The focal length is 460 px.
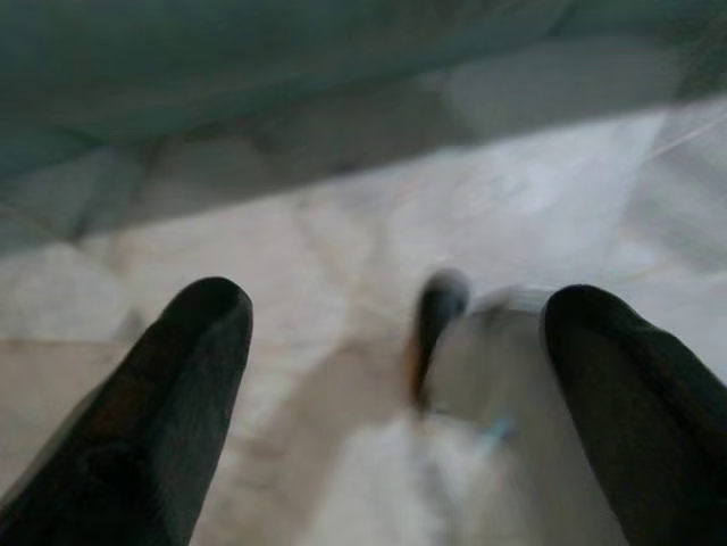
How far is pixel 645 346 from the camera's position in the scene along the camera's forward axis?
72mm

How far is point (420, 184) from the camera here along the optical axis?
64.1cm

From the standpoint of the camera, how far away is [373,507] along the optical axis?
0.672 m

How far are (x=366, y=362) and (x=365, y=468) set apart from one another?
6.09 inches

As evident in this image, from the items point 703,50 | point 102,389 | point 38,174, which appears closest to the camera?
point 102,389

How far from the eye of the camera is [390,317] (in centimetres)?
65.3

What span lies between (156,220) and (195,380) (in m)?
0.696

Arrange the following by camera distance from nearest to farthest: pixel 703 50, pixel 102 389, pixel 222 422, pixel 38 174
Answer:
pixel 102 389, pixel 222 422, pixel 703 50, pixel 38 174

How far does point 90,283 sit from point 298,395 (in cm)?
35.5

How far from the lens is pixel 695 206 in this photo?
63.0 centimetres

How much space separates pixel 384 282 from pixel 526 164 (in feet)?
0.832

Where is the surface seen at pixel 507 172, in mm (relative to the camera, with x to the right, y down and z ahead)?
(197, -139, 635)

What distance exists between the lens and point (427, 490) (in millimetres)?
666

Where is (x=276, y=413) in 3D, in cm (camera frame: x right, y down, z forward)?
(-12.6, 20.1, 66.9)

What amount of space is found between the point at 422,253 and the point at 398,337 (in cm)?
12.2

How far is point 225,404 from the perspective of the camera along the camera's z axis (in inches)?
3.56

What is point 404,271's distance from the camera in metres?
0.648

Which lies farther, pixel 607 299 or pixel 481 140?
pixel 481 140

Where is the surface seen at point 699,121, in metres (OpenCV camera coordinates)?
(0.457, -0.208, 0.625)

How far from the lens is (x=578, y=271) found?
0.639 m

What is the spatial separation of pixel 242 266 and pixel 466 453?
41.5cm

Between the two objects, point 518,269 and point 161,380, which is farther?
point 518,269

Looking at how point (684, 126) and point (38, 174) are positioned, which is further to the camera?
point (38, 174)
